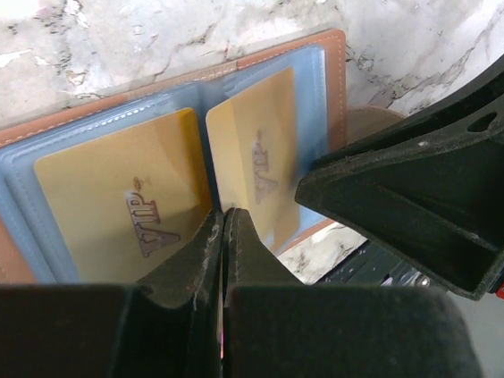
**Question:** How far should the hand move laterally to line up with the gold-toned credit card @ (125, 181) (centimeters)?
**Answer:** left 3.4

